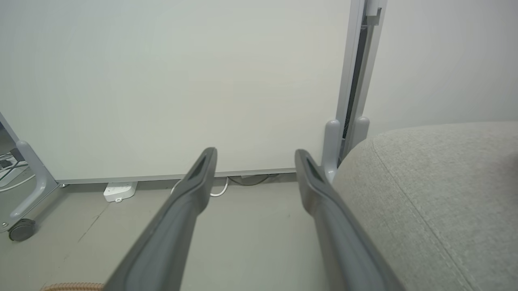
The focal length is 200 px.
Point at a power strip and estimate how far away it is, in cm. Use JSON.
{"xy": [119, 190], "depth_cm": 67.2}
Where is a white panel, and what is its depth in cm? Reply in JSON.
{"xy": [162, 81], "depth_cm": 49.0}
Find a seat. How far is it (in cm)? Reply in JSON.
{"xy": [445, 194], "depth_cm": 17.7}
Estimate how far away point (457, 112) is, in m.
0.540
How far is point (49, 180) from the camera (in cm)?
64.8
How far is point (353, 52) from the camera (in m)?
0.460
